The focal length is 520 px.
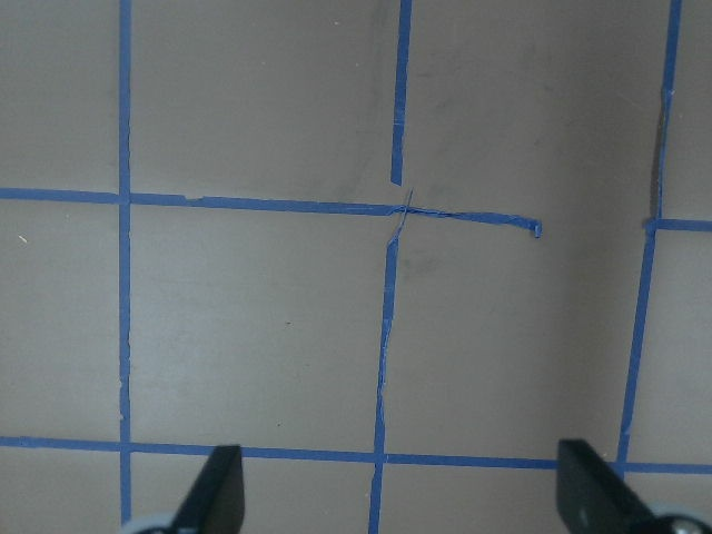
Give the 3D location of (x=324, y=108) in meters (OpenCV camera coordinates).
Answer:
(-0.029, -0.142, 0.456)

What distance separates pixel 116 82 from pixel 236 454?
41.7cm

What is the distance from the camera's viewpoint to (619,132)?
460 mm

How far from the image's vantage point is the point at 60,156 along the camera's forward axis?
460 millimetres

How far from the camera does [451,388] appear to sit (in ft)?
1.62

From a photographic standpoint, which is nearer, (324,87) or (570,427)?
(324,87)

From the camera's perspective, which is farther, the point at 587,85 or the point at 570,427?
the point at 570,427

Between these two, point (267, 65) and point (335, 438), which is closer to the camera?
point (267, 65)

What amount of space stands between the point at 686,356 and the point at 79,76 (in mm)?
613

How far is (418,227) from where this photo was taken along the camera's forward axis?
47.1 cm

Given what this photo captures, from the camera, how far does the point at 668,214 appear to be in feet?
1.54

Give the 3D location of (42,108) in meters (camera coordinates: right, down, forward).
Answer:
(-0.278, -0.142, 0.454)

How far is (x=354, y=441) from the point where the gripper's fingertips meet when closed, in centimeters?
35.7

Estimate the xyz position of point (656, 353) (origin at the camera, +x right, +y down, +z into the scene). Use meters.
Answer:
(0.284, 0.080, 0.489)

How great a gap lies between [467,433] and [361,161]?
27.7cm

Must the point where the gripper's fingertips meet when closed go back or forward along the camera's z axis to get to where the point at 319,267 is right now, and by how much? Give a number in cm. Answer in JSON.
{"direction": "forward", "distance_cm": 31.5}

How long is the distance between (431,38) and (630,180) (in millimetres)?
220

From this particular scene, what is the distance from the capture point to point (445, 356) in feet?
1.60

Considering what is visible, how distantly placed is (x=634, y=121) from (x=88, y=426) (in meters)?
0.58

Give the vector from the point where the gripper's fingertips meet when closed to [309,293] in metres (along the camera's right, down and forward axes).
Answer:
(-0.056, -0.035, 0.318)

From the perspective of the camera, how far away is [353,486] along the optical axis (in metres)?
0.51

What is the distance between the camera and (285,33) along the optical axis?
0.45m

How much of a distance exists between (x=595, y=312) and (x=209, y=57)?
41.9 cm

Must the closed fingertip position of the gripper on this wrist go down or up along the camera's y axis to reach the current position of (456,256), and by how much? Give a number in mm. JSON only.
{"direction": "up", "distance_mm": 69}

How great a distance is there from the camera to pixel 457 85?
45.4 centimetres
